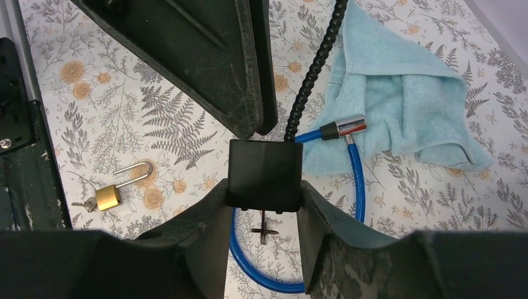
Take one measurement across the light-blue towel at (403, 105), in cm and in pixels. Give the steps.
Real span ≈ 25.4 cm
Opposite edges: (333, 65), (487, 153)
Span in the image = √((487 − 333)² + (153 − 65)²) = 177 px
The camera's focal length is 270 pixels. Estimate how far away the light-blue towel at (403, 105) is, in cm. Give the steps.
Depth = focal length × real span ÷ span in the image = 270 × 25.4 ÷ 177 = 38.7 cm
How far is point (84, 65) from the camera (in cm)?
43.2
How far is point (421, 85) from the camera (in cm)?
35.4
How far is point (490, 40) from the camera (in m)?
0.431
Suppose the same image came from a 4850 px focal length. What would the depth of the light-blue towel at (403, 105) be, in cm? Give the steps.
Depth = focal length × real span ÷ span in the image = 4850 × 25.4 ÷ 177 = 696.0 cm
